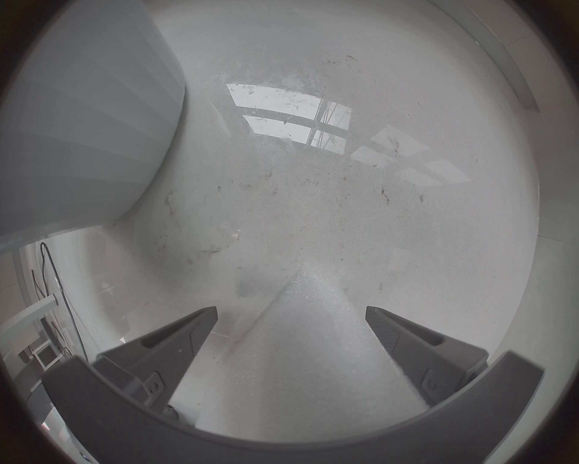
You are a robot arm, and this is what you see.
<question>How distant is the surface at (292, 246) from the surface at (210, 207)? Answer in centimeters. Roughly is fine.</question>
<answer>7 centimeters</answer>
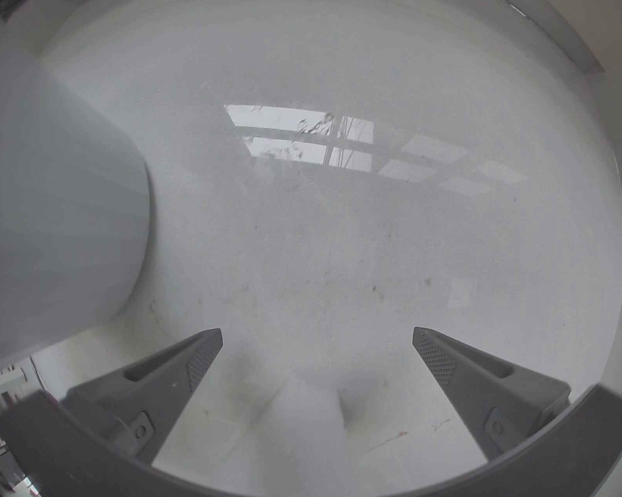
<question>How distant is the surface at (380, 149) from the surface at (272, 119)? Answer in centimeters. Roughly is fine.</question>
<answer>9 centimeters</answer>
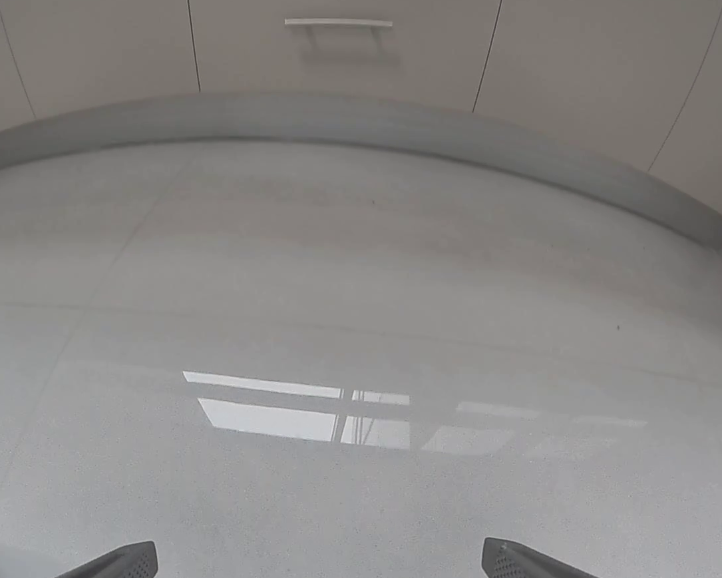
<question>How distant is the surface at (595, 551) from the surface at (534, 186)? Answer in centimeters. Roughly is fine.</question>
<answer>64 centimeters</answer>
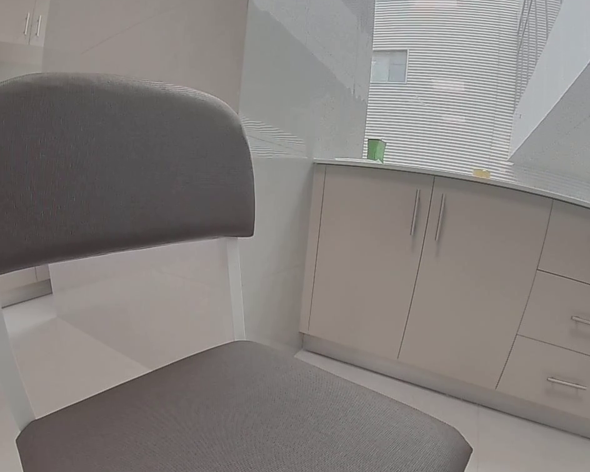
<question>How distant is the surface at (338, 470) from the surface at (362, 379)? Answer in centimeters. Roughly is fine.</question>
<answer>102 centimeters</answer>
